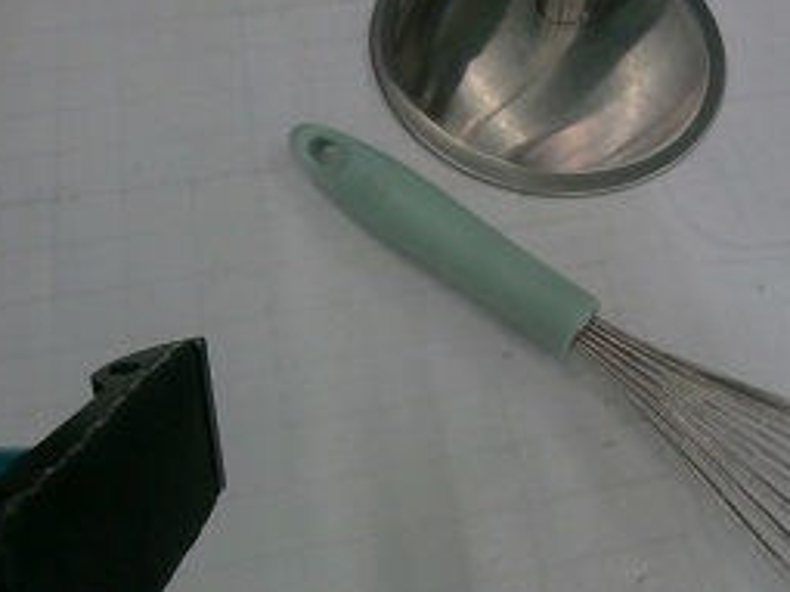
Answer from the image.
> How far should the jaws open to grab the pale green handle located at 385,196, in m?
The pale green handle located at 385,196 is approximately 0.023m in width.
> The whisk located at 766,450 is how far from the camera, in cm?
In this image, the depth of the whisk located at 766,450 is roughly 22.4cm.
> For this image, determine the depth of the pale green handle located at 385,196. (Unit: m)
In camera coordinates, the pale green handle located at 385,196 has a depth of 0.228m.
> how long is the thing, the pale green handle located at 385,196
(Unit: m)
A ruler laid along the pale green handle located at 385,196 would read about 0.122m.
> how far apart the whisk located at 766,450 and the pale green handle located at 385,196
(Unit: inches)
The real-world distance between the whisk located at 766,450 and the pale green handle located at 385,196 is approximately 6.1in.
